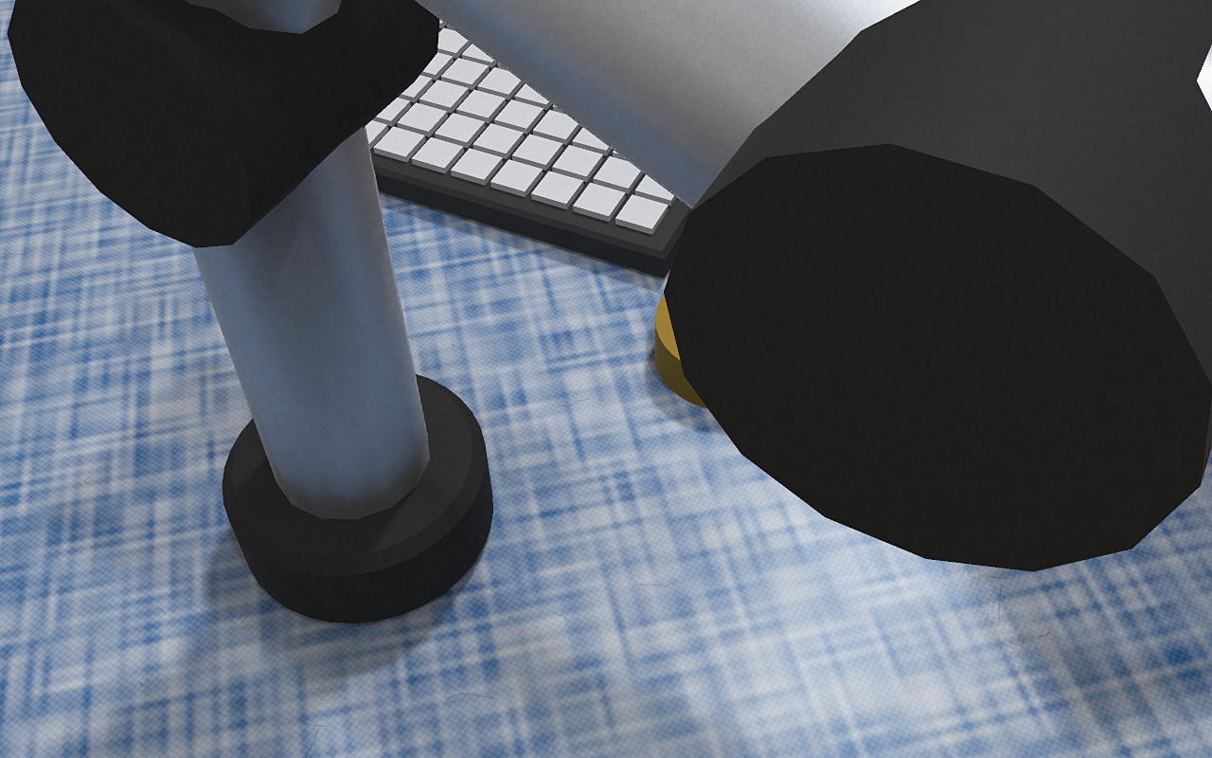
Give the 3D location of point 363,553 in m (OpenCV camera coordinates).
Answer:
(-0.072, 0.052, 0.365)

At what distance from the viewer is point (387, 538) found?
36.9 centimetres

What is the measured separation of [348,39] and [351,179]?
0.039 m

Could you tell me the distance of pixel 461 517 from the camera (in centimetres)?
37.8

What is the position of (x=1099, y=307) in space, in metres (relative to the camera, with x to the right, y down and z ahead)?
(0.049, -0.007, 0.122)

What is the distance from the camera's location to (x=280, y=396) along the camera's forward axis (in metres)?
0.332

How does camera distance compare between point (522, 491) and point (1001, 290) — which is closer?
point (1001, 290)

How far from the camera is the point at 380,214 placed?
314mm

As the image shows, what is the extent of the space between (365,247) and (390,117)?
0.247 m

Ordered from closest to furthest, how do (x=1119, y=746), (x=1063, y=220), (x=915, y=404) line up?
(x=1063, y=220), (x=915, y=404), (x=1119, y=746)

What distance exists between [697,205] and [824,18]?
2.8 cm

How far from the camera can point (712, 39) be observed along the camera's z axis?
15.2 centimetres

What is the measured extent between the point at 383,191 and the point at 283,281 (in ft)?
0.774

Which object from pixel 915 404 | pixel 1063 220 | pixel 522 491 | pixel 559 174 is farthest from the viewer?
pixel 559 174

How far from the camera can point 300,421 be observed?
13.38 inches

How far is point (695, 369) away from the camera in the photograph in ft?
0.524

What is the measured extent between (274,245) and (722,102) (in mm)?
167

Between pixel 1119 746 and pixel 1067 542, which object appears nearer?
pixel 1067 542

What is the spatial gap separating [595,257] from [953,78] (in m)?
0.373

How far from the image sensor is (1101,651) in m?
0.378

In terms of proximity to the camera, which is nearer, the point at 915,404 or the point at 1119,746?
the point at 915,404

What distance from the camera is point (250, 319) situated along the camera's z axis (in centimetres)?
31.2

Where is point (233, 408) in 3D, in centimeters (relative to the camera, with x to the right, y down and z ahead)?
(-13.7, 1.1, 45.1)
